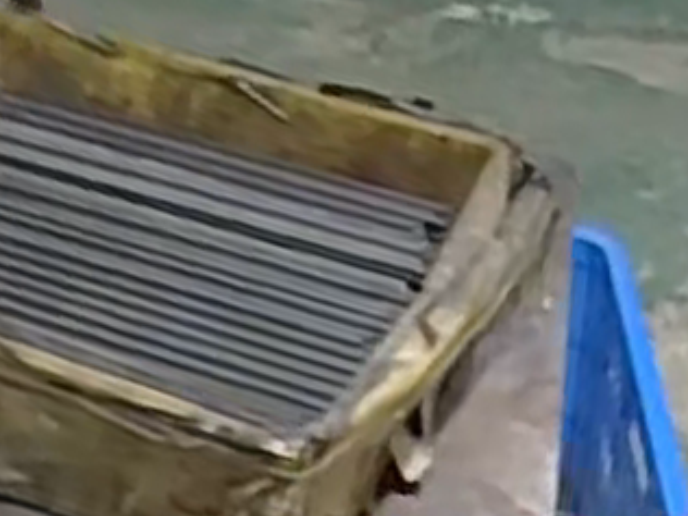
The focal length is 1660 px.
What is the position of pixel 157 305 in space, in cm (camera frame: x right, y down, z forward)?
(-6.7, 1.7, 60.3)

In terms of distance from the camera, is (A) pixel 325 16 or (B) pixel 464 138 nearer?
(B) pixel 464 138

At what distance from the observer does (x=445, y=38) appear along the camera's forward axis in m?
2.046

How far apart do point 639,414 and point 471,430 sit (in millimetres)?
671

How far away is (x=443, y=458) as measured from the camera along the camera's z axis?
0.567 metres

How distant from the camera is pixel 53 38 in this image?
0.657 meters

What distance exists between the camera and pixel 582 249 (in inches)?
51.10

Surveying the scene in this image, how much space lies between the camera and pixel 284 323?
59.3 cm

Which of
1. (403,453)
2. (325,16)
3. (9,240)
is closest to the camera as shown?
(403,453)

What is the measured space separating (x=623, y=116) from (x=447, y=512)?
4.827ft

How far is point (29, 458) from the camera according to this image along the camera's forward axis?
53.9 cm

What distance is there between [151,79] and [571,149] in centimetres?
131.6

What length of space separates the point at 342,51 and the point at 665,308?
57.9cm

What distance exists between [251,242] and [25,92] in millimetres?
124

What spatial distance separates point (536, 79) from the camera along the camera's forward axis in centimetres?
200.3

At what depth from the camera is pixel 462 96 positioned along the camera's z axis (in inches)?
78.88

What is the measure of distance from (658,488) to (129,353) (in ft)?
2.284

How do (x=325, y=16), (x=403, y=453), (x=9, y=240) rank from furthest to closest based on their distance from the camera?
(x=325, y=16) > (x=9, y=240) > (x=403, y=453)

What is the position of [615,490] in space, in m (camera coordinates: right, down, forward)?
(0.219, 0.188, 1.332)

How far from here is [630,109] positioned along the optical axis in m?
1.982

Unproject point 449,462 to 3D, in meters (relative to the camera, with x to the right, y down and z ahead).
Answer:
(0.036, 0.070, 0.568)

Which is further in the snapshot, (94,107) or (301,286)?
(94,107)
